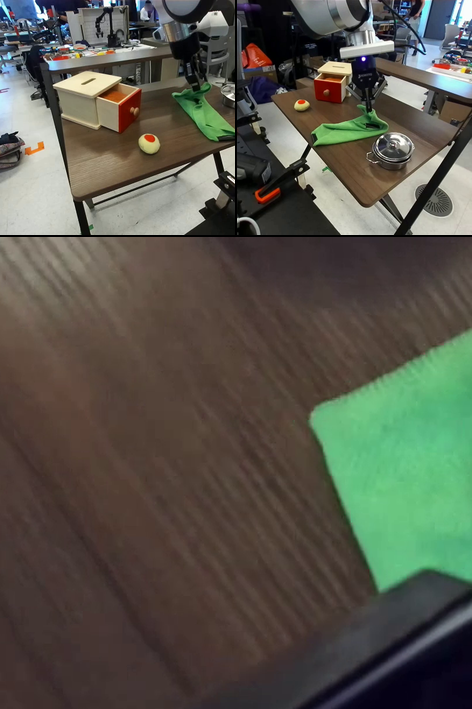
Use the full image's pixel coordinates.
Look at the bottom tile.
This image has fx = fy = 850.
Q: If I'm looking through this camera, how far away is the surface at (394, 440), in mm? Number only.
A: 221
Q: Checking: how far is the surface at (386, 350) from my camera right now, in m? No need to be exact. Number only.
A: 0.24
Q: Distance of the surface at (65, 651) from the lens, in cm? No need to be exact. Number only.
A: 27
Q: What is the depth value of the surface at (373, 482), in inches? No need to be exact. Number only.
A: 9
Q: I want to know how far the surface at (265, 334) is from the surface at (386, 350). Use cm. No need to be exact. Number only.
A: 4
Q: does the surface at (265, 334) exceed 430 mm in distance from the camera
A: Nope
